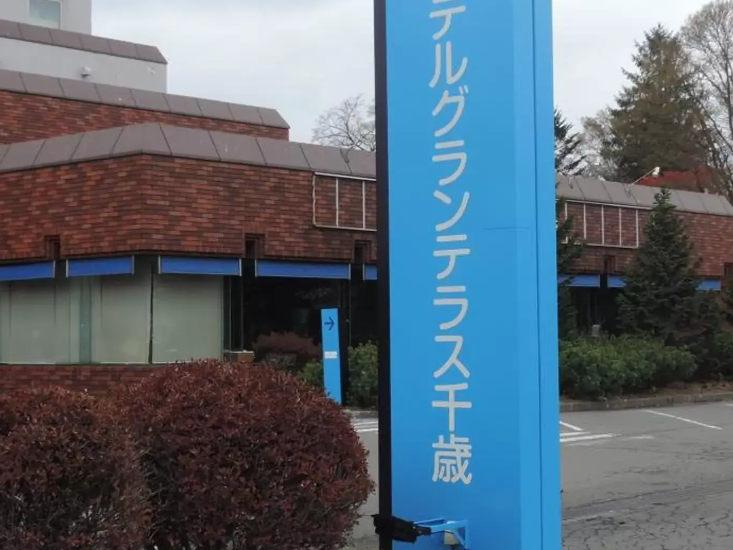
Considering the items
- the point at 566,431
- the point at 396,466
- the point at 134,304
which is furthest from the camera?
the point at 134,304

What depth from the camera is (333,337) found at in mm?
20975

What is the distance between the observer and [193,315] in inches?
1095

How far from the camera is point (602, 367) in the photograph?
29.2 meters

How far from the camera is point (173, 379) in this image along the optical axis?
24.0 ft

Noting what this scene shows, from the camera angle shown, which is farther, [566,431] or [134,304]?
[134,304]

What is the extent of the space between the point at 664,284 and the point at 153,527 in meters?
28.5

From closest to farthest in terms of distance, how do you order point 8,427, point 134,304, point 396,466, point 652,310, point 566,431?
point 8,427 → point 396,466 → point 566,431 → point 134,304 → point 652,310

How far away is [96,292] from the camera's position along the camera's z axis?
28.1 metres

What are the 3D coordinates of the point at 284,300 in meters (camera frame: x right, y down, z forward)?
(-1.72, 0.53, 29.12)

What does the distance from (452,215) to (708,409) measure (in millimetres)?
20633

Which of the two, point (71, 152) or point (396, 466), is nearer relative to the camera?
point (396, 466)

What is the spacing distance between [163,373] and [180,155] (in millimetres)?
19737

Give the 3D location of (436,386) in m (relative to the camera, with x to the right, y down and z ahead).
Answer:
(0.46, 0.72, 8.92)

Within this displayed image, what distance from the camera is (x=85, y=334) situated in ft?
92.8

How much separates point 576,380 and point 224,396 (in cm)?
2254

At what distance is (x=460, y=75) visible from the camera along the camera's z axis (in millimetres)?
8858

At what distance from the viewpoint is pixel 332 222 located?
29306 millimetres

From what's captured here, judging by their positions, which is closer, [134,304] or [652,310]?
[134,304]

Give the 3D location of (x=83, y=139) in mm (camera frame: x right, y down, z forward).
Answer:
(-5774, -2781, 28421)

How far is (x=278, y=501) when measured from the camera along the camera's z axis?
692 cm

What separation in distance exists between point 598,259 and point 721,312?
344 cm

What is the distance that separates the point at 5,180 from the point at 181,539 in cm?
2377
